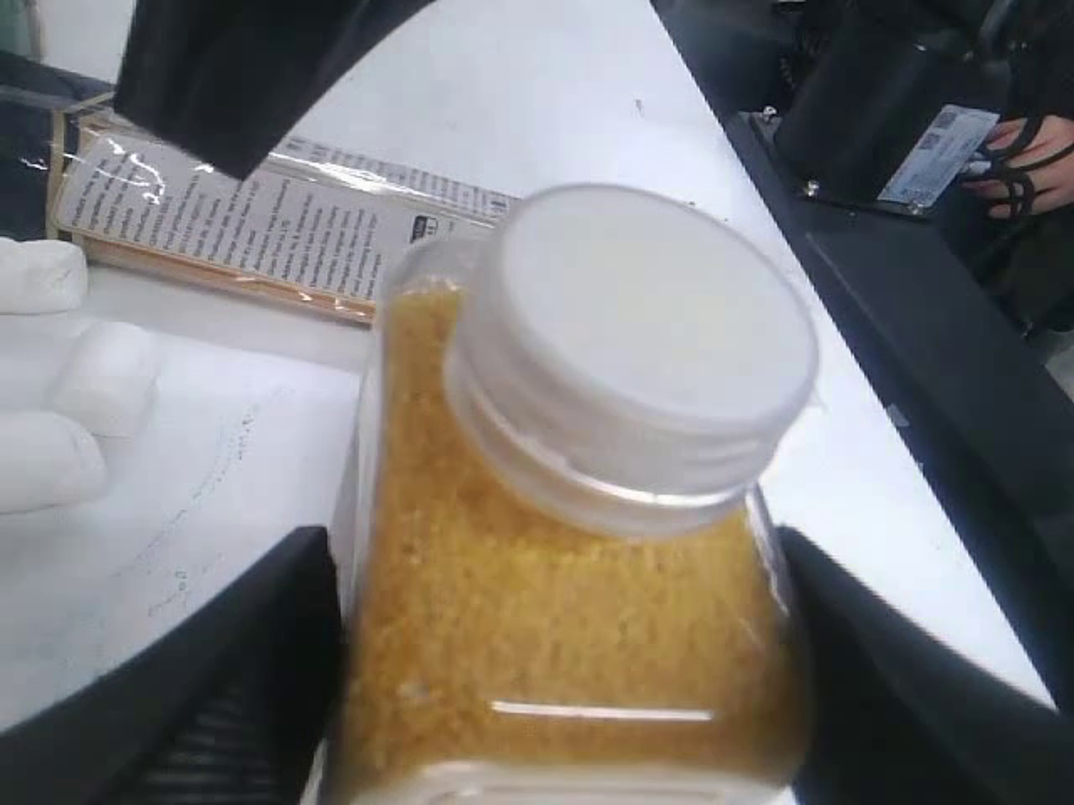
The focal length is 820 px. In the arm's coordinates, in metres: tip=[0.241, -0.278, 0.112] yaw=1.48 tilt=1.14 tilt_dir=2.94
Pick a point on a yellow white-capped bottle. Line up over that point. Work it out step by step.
Yellow white-capped bottle: at (571, 555)
Where the gripper would land: (546, 585)
Gap right in the picture ≈ -0.005 m, ignoring height (the point only appears right of the landing spot because of the viewpoint)
Gap up in the picture ≈ -0.012 m, ignoring height (the point only appears above the landing spot because of the viewpoint)
Picture right, in the arm's axes = (cos(yaw), sin(yaw)) = (cos(1.48), sin(1.48)) = (0.091, 0.996)
Picture up, in the arm's axes = (-sin(yaw), cos(yaw)) = (-0.996, 0.091)
Move = gap right × picture right + gap up × picture up = -0.005 × (0.091, 0.996) + (-0.012) × (-0.996, 0.091) = (0.011, -0.006) m
Target = tip + move = (0.241, -0.278) + (0.011, -0.006) = (0.252, -0.284) m
Distance to move = √(0.011² + (-0.006)²) = 0.013 m
Already lined up (within 0.02 m)? 0.013 < 0.02, so yes
